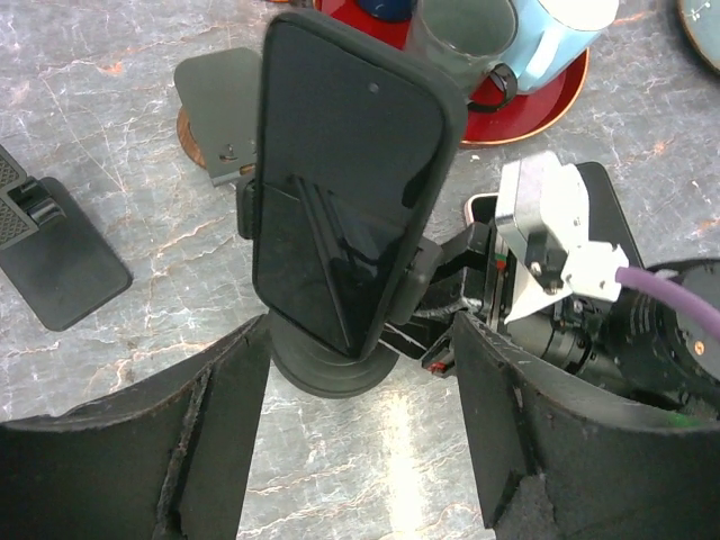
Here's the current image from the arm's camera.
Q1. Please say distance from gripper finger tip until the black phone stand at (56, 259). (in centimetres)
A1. 31.2 centimetres

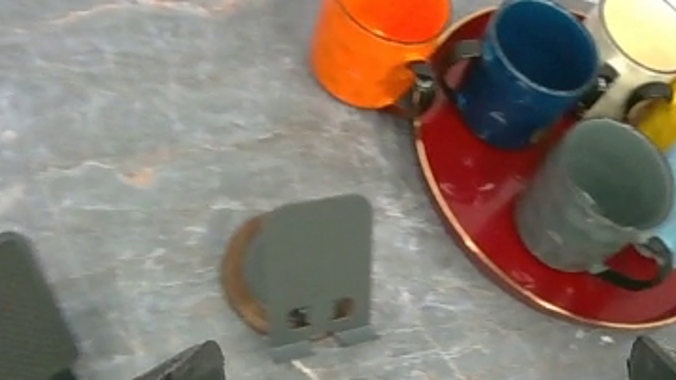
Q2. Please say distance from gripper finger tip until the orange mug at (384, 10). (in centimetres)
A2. 44.9 centimetres

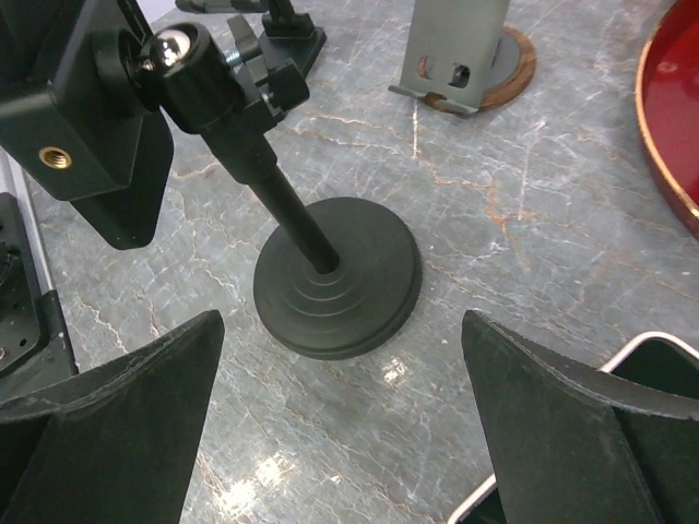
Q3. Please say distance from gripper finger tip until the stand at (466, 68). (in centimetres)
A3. 23.5 centimetres

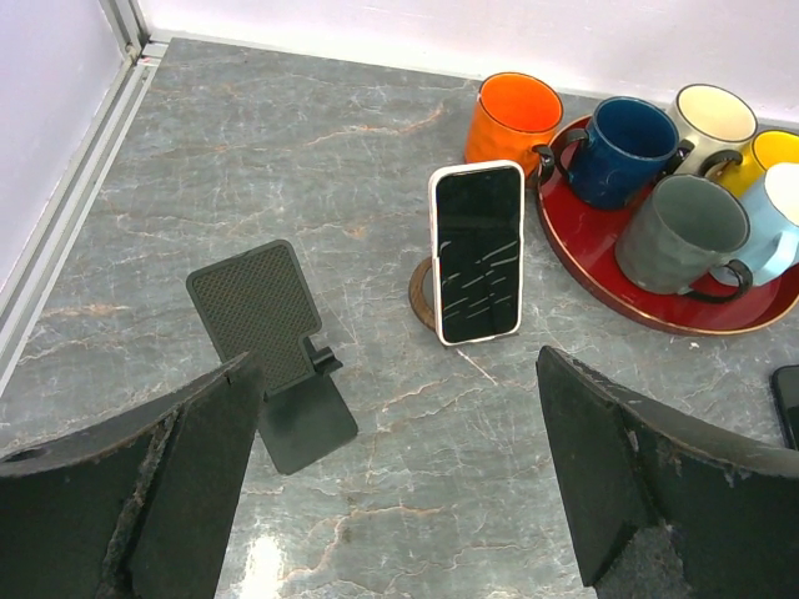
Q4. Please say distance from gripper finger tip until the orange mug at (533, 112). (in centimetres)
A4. 44.4 centimetres

